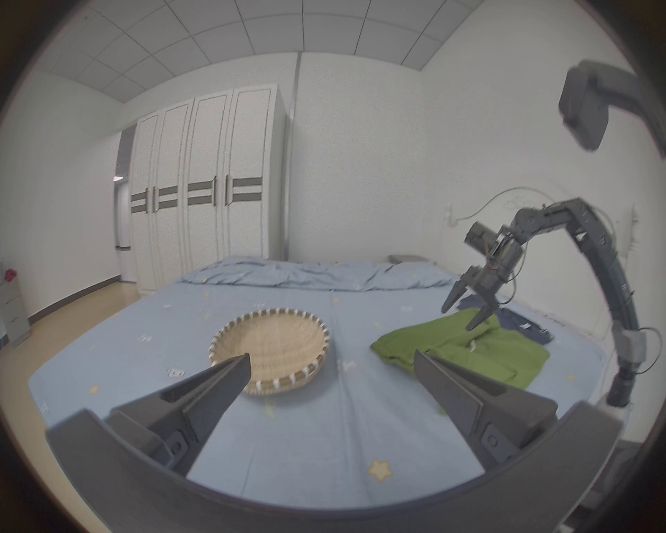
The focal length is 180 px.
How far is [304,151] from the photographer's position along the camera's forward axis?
5.474 feet

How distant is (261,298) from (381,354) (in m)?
0.552

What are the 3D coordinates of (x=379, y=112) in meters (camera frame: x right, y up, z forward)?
(0.518, 1.743, 1.605)

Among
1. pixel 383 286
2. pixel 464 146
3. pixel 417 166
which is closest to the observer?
pixel 383 286

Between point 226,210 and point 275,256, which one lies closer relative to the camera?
point 226,210

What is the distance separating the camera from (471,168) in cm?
107.9

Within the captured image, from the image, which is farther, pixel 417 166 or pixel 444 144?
pixel 417 166

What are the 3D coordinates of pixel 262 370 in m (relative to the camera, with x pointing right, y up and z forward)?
(-0.164, -0.239, 0.365)

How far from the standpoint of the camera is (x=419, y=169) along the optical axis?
1.803 m

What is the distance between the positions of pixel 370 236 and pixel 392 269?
0.929m

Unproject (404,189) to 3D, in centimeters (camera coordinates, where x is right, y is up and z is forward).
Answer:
(80.2, 87.2, 185.2)

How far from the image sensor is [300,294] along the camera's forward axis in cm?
82.5

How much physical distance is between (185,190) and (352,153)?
5.369ft

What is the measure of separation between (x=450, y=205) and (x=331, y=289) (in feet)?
4.390

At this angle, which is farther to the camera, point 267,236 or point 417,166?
point 417,166

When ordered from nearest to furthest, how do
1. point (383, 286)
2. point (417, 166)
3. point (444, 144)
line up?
1. point (383, 286)
2. point (444, 144)
3. point (417, 166)

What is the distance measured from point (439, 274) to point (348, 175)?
1.349 metres

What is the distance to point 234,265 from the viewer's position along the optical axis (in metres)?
1.026

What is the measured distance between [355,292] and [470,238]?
610mm

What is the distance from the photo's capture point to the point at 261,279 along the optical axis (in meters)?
0.893

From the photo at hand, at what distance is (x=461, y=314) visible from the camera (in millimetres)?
616

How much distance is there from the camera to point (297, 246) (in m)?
1.901

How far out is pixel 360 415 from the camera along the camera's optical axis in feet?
0.887
